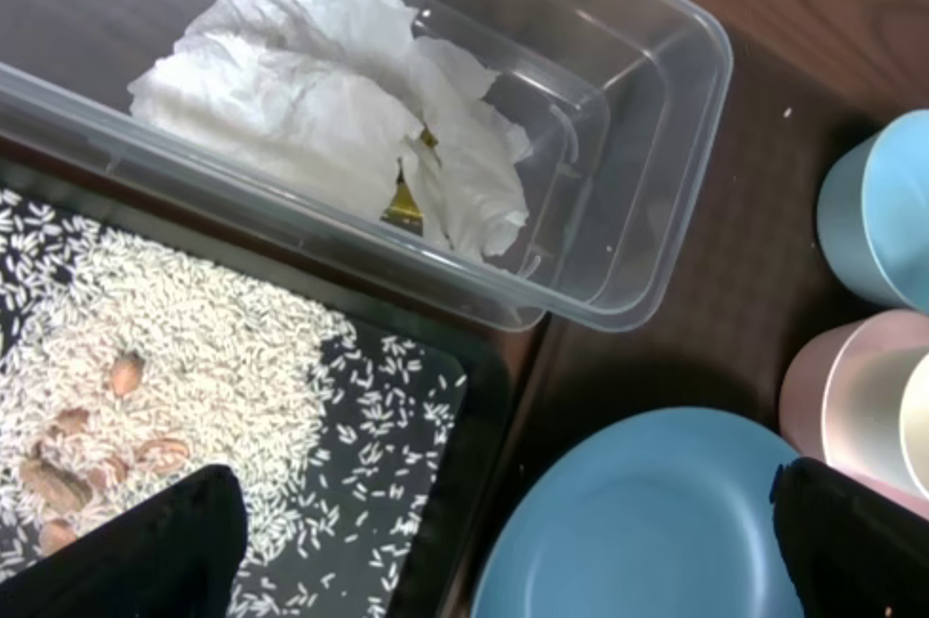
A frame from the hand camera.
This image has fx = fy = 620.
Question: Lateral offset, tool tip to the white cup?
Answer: 20 centimeters to the right, more or less.

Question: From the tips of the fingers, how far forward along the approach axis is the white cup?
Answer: The white cup: 16 centimeters.

